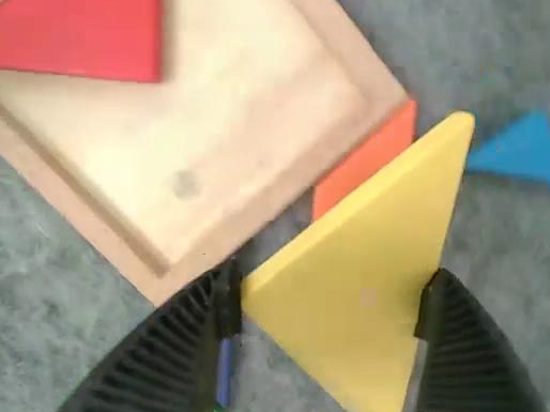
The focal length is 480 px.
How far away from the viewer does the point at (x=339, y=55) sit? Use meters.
0.170 meters.

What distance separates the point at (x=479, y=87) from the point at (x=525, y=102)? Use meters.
0.019 meters.

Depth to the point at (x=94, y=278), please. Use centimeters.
19.5 centimeters.

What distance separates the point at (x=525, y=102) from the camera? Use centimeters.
18.5 centimeters.

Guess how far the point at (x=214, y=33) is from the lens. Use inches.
6.8 inches.

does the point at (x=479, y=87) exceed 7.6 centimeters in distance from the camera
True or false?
True.

